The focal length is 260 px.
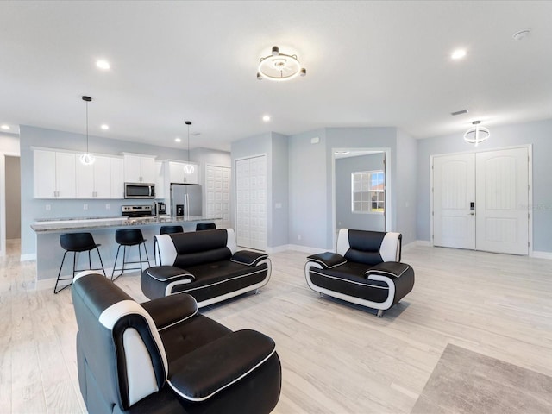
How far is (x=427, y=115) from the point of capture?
499 cm

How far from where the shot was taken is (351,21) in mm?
2340

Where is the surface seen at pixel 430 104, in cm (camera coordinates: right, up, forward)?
(262, 173, 443)

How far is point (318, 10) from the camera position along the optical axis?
2.20 m

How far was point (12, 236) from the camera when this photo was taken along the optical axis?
8078mm

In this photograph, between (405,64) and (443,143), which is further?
(443,143)

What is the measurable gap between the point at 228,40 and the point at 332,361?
3078 mm

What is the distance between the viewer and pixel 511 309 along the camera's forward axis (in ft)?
9.93

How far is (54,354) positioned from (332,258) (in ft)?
9.71

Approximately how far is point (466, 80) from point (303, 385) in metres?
4.13

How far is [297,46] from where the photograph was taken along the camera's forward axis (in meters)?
2.71

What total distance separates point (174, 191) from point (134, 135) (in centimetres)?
169

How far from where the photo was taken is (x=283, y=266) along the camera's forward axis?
5012mm

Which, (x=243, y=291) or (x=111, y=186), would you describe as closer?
(x=243, y=291)

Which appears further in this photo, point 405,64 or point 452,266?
point 452,266

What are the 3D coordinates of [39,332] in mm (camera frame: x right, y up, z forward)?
(-2312, -1225, 2559)

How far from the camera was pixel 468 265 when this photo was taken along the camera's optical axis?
496 cm

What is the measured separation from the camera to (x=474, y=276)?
4270 mm

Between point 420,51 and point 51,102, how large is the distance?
208 inches

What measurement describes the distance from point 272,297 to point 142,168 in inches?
215

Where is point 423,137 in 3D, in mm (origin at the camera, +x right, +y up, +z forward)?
(3836, 1811, 6836)

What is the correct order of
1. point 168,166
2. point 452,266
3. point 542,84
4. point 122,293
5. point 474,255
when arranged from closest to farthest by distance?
point 122,293
point 542,84
point 452,266
point 474,255
point 168,166

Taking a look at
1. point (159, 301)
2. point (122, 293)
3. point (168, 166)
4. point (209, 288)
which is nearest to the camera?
point (122, 293)
